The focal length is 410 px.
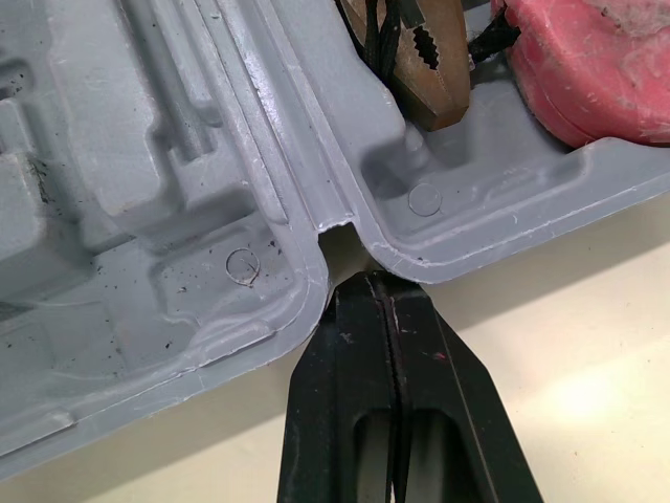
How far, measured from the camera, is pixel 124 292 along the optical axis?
10.4 cm

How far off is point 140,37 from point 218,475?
0.11 m

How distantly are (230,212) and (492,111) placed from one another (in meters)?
0.07

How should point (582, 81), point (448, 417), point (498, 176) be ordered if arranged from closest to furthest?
point (448, 417) → point (582, 81) → point (498, 176)

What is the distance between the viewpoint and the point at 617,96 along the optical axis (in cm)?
8.0

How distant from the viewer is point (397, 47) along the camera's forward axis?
0.09 meters

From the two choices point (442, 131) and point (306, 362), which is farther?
point (442, 131)

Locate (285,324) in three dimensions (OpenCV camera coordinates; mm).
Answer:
(-10, 14, 78)

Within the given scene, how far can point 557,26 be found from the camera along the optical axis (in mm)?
84

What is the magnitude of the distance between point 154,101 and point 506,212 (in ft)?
0.26

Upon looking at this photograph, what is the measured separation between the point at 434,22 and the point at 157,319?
95 mm

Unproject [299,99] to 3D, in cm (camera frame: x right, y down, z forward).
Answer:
(-0.7, -3.1, 8.3)

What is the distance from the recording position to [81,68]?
9.2 cm

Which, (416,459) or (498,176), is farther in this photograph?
(498,176)

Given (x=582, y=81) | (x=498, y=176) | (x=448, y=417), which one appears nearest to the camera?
(x=448, y=417)

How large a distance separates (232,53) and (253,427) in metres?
0.09

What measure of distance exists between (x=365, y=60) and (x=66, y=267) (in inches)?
3.36

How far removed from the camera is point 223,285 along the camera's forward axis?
0.10 metres

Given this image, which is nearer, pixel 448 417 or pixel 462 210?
pixel 448 417

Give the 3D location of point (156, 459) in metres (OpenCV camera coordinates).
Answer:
(-0.045, 0.052, 0.103)

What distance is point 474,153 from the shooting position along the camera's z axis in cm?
10.4

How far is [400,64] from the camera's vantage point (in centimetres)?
9.2

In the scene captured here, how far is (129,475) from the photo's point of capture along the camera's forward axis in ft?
0.34
